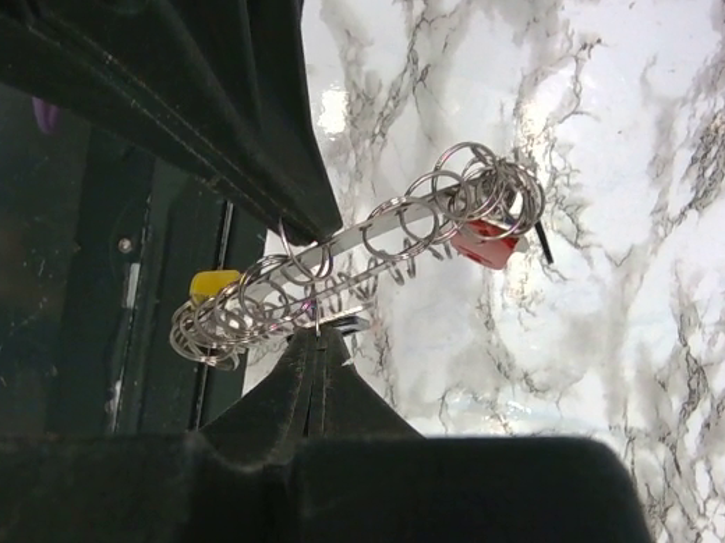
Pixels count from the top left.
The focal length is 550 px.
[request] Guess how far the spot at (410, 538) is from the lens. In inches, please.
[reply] About 1.2 inches.
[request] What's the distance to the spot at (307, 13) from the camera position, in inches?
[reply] About 16.6 inches.
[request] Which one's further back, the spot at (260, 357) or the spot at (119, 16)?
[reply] The spot at (260, 357).
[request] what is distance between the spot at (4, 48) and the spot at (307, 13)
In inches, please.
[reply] About 14.5 inches.
